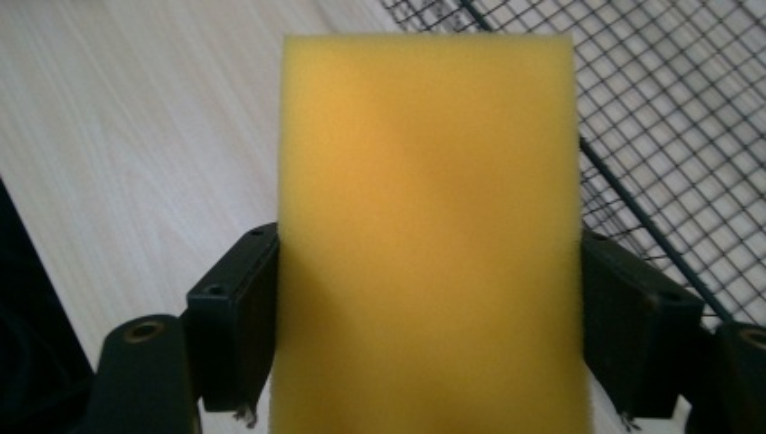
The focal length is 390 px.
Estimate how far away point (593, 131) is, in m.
0.228
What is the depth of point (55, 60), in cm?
25.8
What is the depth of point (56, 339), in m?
0.269
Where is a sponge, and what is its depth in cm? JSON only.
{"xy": [425, 235], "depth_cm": 8.5}
